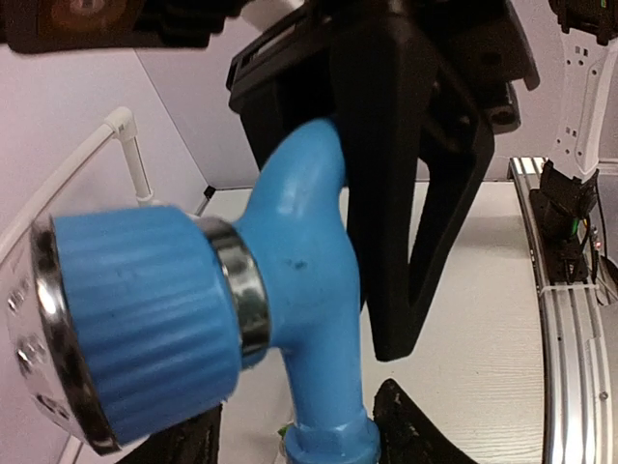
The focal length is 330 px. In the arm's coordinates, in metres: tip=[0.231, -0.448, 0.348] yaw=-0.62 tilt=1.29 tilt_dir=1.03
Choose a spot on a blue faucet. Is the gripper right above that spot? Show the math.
Blue faucet: pixel (166, 360)
Going straight down, the gripper lands at: (301, 393)
Offset right in the picture ≈ 0.000 m
Offset up in the picture ≈ -0.017 m, ignoring height (the point only appears above the landing spot because of the viewpoint)
Picture right, in the arm's axes = (cos(yaw), sin(yaw)) = (cos(-0.62), sin(-0.62)) = (0.814, -0.581)
Picture up, in the arm's axes = (-sin(yaw), cos(yaw)) = (0.581, 0.814)
Move = offset right * picture right + offset up * picture up = 0.000 * (0.814, -0.581) + (-0.017) * (0.581, 0.814) = (-0.010, -0.014) m
Goal = tip + move = (0.231, -0.448) + (-0.010, -0.014) = (0.221, -0.462) m
Length of the move = sqrt((-0.010)^2 + (-0.014)^2) = 0.017 m
Lined up (within 0.02 m)? 0.017 < 0.02, so yes
